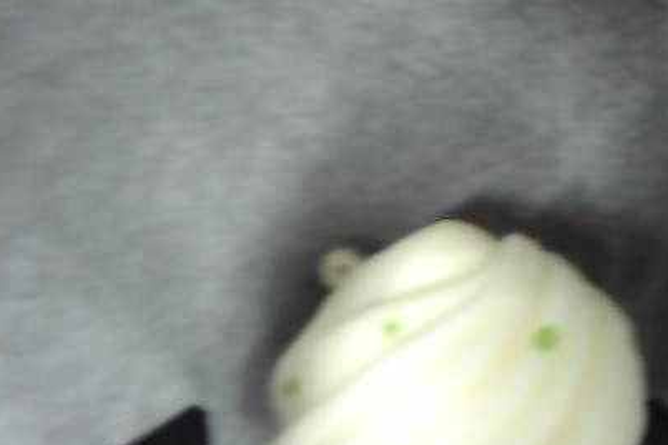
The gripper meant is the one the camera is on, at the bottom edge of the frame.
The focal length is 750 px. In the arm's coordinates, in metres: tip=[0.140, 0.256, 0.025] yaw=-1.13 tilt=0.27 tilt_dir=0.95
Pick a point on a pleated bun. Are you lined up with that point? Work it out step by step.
Pleated bun: pixel (459, 410)
Going straight down, the gripper lands at: (428, 430)
Offset right in the picture ≈ 0.006 m
Offset up in the picture ≈ 0.011 m
Picture right, in the arm's axes = (cos(yaw), sin(yaw)) = (cos(-1.13), sin(-1.13)) = (0.427, -0.904)
Picture up, in the arm's axes = (-sin(yaw), cos(yaw)) = (0.904, 0.427)
Move = offset right × picture right + offset up × picture up = 0.006 × (0.427, -0.904) + 0.011 × (0.904, 0.427) = (0.013, -0.001) m
New position = tip + move = (0.140, 0.256) + (0.013, -0.001) = (0.153, 0.255) m
Length of the move = √(0.013² + (-0.001)²) = 0.013 m
Lined up (within 0.02 m)? 0.013 < 0.02, so yes
